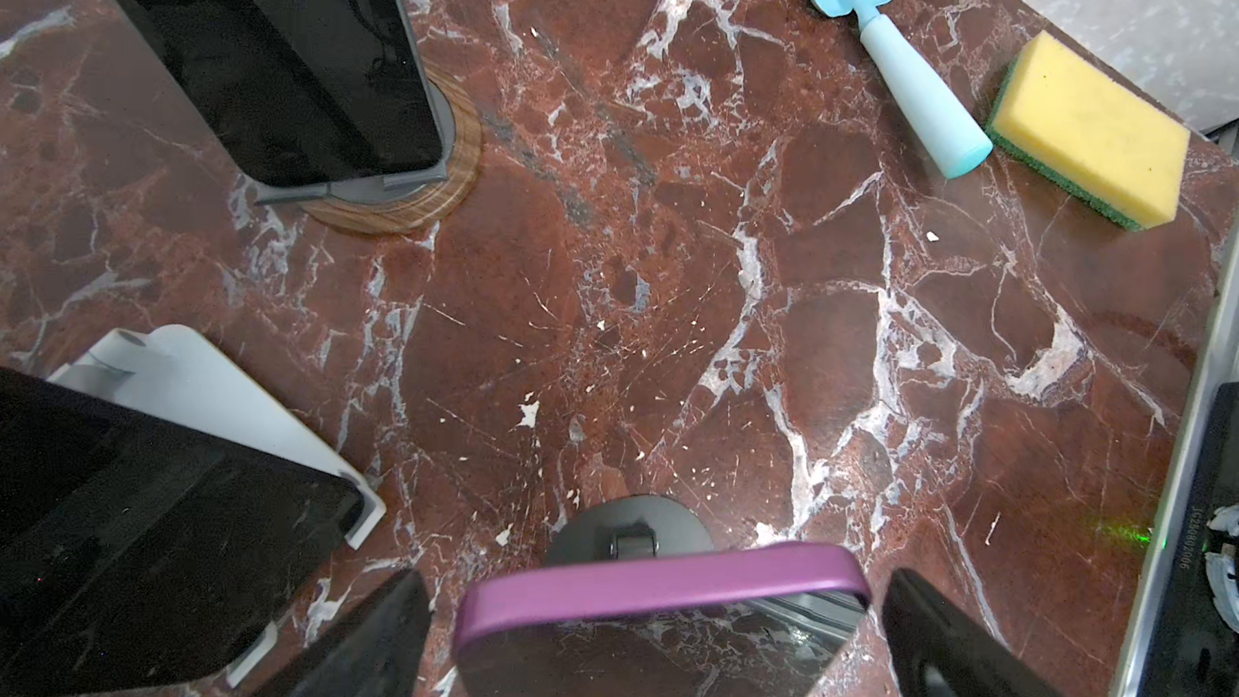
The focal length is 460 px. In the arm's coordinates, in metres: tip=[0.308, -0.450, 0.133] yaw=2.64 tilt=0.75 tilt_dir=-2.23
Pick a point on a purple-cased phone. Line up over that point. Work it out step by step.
Purple-cased phone: at (643, 665)
Where the gripper would land: (653, 600)
Offset right in the picture ≈ -0.003 m
Offset up in the picture ≈ -0.006 m
Picture right, in the arm's axes = (cos(yaw), sin(yaw)) = (cos(2.64), sin(2.64)) = (-0.877, 0.481)
Picture up, in the arm's axes = (-sin(yaw), cos(yaw)) = (-0.481, -0.877)
Move = offset right * picture right + offset up * picture up = -0.003 * (-0.877, 0.481) + (-0.006) * (-0.481, -0.877) = (0.006, 0.004) m
Goal = tip + move = (0.308, -0.450) + (0.006, 0.004) = (0.314, -0.446) m
Distance to move = sqrt(0.006^2 + 0.004^2) = 0.007 m
Lined up already (within 0.02 m)? 0.007 < 0.02, so yes
